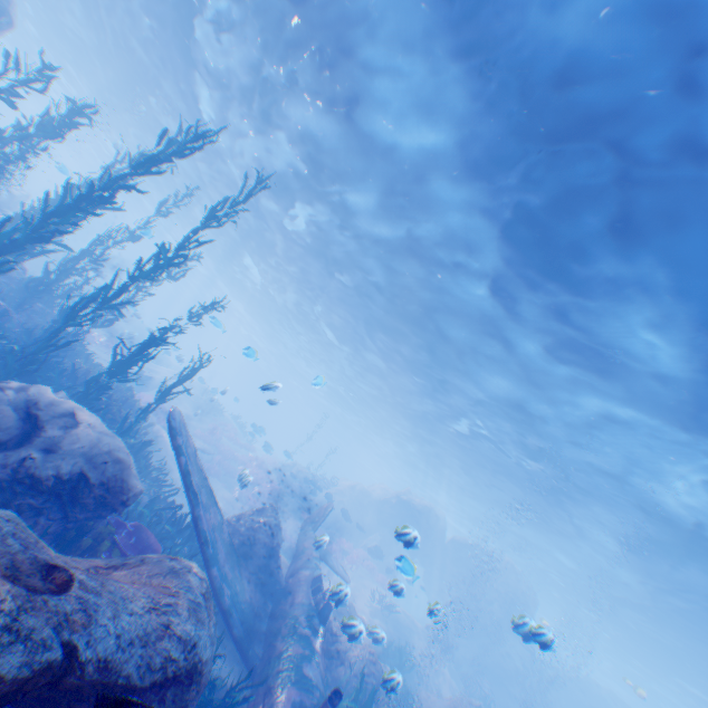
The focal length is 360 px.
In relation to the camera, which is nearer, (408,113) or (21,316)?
(408,113)

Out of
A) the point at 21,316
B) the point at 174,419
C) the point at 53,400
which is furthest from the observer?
the point at 21,316

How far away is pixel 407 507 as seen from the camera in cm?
2886

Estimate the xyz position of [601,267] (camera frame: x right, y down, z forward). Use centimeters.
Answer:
(663, -233, 959)

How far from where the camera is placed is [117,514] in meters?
6.77

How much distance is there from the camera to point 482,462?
25777 millimetres

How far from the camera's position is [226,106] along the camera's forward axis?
654 inches

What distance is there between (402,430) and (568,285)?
25.8 metres

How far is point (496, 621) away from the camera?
86.6ft

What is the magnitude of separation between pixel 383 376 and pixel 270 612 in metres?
19.1

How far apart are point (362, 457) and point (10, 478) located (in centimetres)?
6469

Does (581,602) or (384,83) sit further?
(581,602)

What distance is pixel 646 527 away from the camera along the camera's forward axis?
16.9 m

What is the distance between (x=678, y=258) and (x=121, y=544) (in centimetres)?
1285

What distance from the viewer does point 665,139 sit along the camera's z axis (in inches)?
272

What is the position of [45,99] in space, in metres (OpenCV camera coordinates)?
(-36.44, -30.03, 41.96)

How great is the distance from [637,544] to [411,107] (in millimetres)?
22967

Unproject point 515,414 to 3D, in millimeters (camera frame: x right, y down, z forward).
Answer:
(8110, 3044, 17989)

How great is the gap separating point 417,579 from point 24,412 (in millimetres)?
43494

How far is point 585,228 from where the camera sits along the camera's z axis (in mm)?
9153

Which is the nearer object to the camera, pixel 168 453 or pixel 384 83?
pixel 384 83

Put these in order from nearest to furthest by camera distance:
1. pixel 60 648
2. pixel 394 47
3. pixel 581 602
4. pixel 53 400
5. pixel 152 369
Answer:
pixel 60 648
pixel 53 400
pixel 394 47
pixel 152 369
pixel 581 602

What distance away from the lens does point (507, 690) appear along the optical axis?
23491 millimetres
